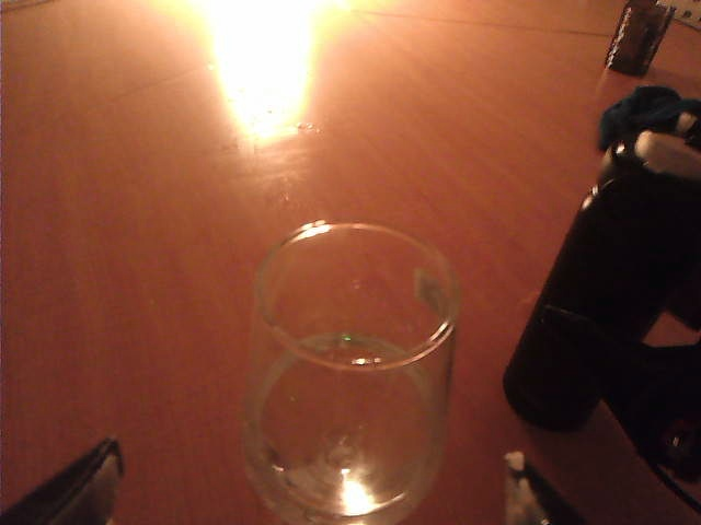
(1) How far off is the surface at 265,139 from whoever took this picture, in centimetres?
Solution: Estimated at 60.0 cm.
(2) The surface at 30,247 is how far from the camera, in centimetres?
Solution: It's about 44.5 cm away.
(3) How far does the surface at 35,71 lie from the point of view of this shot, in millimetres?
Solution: Its depth is about 679 mm.
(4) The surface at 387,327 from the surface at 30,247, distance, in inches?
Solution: Around 12.8 in, point to point.
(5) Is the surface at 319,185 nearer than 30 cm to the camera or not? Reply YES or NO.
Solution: NO
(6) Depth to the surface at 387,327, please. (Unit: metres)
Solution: The camera is 0.408 m from the surface at 387,327.
